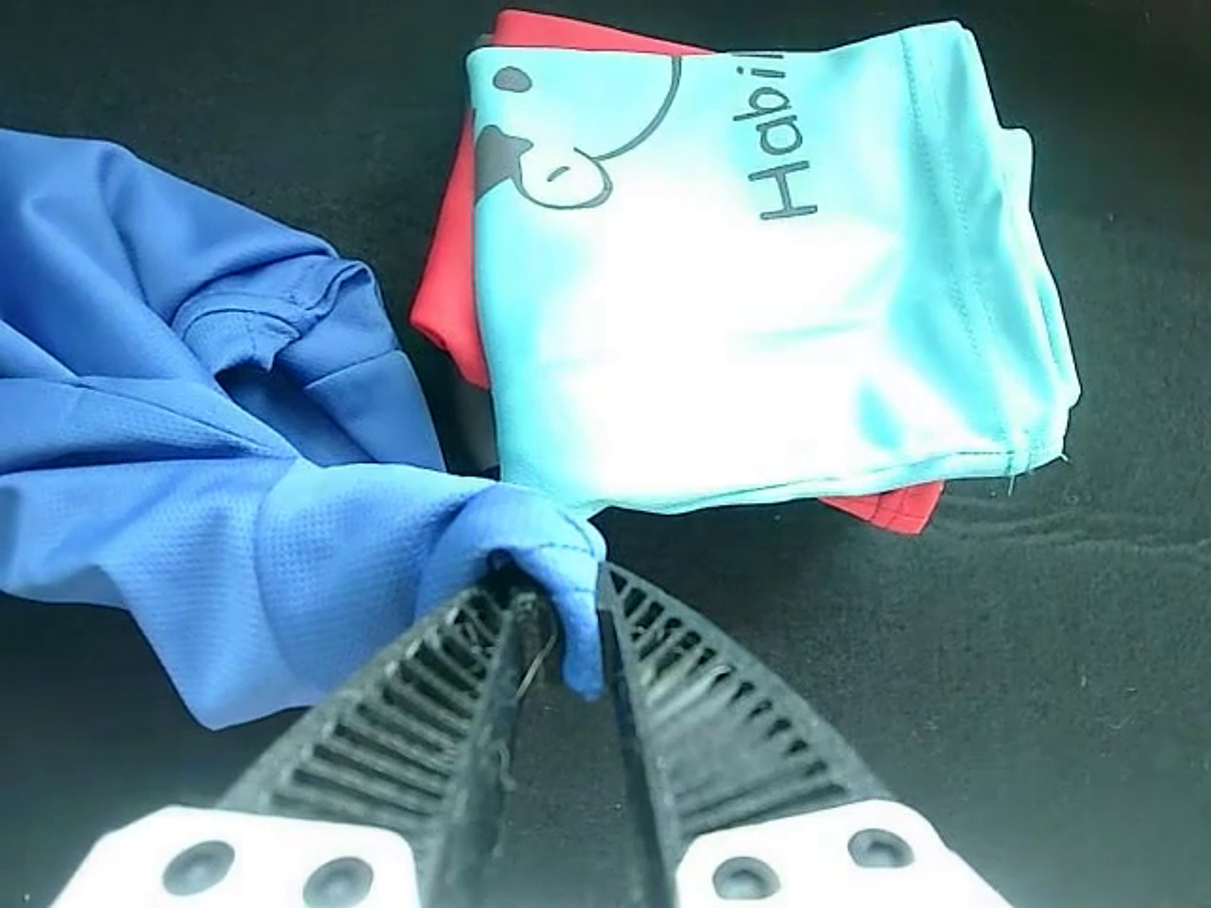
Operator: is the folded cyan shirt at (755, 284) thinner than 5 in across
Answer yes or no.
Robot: no
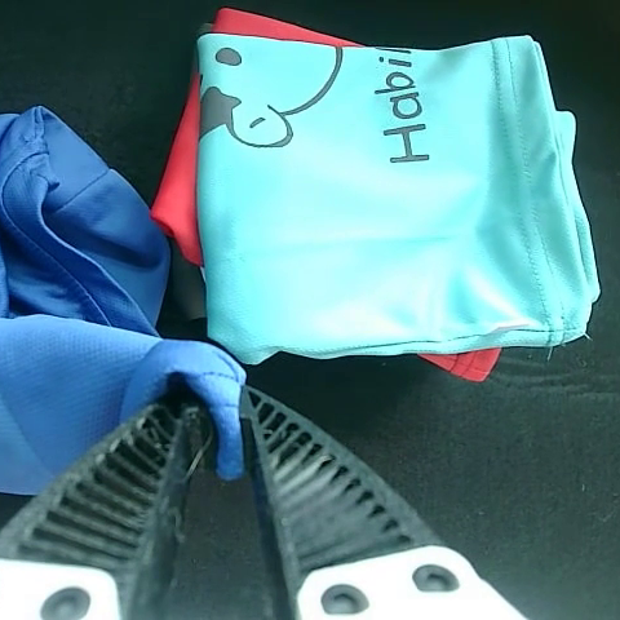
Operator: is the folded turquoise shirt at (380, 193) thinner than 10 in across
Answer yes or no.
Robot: yes
